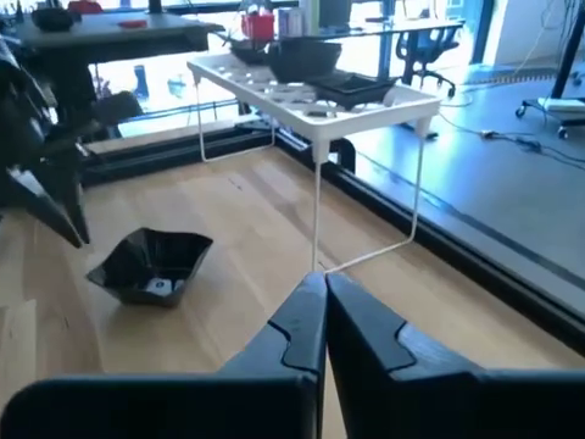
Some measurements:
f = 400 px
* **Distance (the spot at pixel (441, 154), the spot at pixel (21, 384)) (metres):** 2.92
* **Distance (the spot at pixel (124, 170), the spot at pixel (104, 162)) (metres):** 0.04
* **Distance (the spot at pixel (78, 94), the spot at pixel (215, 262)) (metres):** 0.74
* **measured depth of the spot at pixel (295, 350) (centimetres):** 6
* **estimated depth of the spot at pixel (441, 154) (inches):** 112
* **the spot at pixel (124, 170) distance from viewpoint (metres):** 0.57
